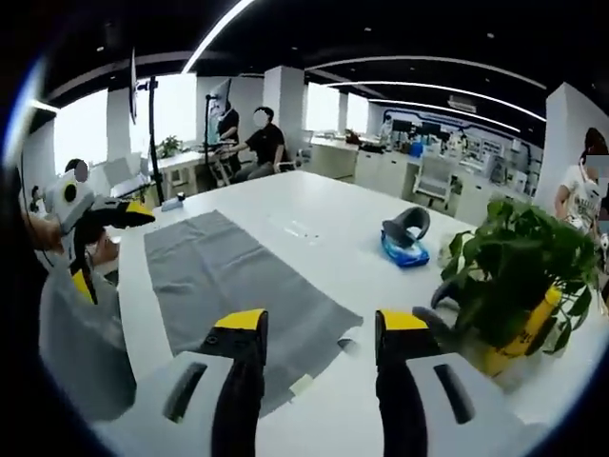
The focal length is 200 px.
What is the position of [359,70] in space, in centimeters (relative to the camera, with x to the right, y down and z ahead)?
(106.7, -369.9, 385.8)

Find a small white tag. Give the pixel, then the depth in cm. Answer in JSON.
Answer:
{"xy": [300, 384], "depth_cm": 23.2}

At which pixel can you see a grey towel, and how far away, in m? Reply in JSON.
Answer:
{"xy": [229, 286], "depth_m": 0.405}

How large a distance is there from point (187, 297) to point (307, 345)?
27.6cm

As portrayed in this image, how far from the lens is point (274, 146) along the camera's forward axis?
7.654ft

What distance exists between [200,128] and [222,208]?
446.6 cm

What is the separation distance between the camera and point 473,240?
1.045ft

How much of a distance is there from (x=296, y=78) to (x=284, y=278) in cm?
498.1

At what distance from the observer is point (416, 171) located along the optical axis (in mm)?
2536

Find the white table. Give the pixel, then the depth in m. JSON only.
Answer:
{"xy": [315, 214], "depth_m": 0.763}

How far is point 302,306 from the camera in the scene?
1.248 feet

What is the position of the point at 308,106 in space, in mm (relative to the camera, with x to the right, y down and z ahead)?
(-194, -3194, 4940)

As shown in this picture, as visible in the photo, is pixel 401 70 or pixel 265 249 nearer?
pixel 265 249

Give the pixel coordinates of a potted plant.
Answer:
(514, 271)

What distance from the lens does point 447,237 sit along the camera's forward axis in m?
0.50

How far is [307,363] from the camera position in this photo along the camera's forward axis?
267 millimetres

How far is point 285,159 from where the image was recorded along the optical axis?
2.42 metres

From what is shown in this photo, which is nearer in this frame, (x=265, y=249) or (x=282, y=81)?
(x=265, y=249)

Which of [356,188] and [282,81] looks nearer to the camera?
[356,188]

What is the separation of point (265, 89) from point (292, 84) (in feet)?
2.22

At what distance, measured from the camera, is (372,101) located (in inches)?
235.88
